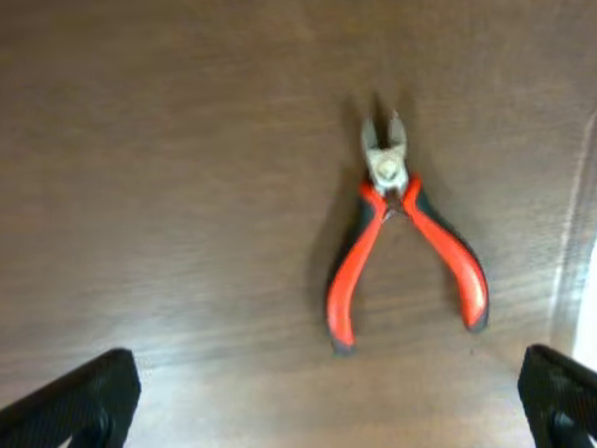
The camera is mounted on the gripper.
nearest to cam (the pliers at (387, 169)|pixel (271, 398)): pliers at (387, 169)
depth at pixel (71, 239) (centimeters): 18.6
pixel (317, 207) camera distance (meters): 0.173
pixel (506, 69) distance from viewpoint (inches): 5.8
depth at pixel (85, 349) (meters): 0.210
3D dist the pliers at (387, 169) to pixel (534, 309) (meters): 0.105
